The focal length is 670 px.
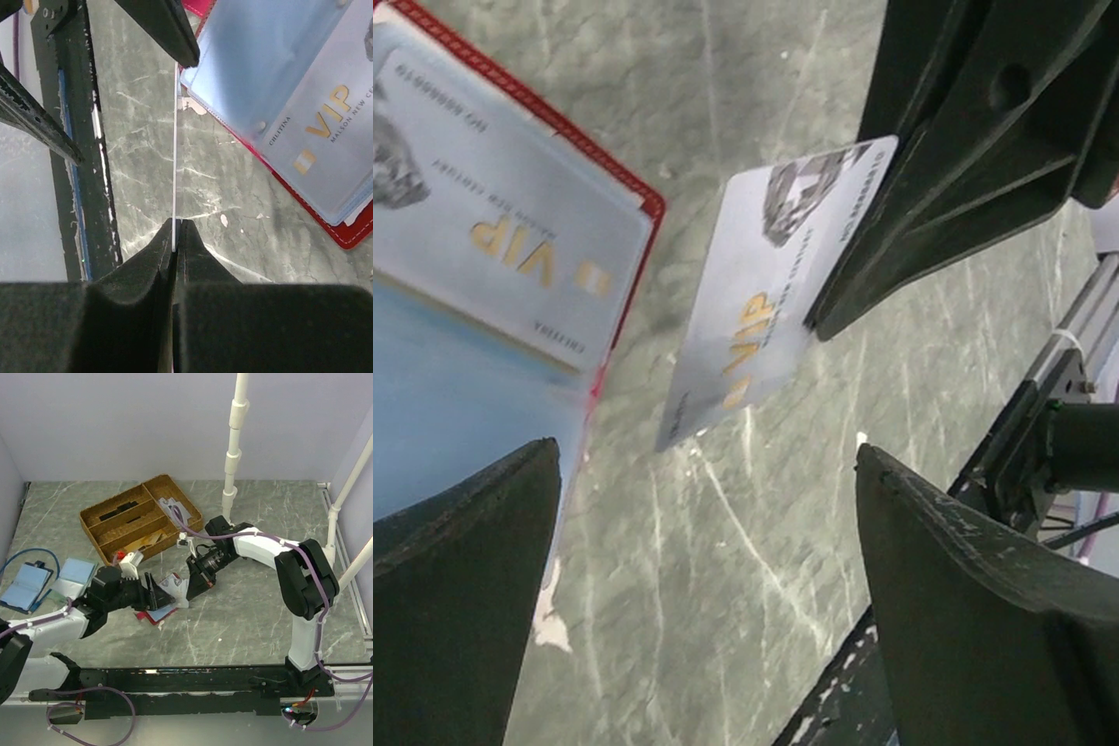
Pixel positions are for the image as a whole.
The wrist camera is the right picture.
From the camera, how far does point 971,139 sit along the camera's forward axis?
0.147 meters

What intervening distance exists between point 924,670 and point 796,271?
3.81 inches

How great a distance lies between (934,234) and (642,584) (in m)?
0.148

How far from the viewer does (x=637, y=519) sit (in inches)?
9.05

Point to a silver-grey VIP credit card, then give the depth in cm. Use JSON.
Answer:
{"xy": [472, 234], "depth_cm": 18.0}

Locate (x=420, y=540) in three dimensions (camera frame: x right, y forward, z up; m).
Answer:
(-0.043, 0.088, -0.022)

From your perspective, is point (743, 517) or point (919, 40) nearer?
point (919, 40)

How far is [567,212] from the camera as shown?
7.94 inches

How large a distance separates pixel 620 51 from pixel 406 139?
0.094 meters

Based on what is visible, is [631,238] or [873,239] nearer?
[873,239]

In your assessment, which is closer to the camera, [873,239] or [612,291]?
[873,239]

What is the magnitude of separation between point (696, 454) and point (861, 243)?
11.3cm

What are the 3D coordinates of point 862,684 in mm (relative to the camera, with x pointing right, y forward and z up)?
(56, 322, -150)

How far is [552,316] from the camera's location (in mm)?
197

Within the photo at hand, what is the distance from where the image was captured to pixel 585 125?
0.221 meters

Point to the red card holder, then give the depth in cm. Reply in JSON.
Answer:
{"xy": [623, 193], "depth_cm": 22.0}

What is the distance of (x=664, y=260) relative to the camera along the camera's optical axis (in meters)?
0.244

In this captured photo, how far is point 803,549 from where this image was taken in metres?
0.294

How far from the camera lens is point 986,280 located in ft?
1.465
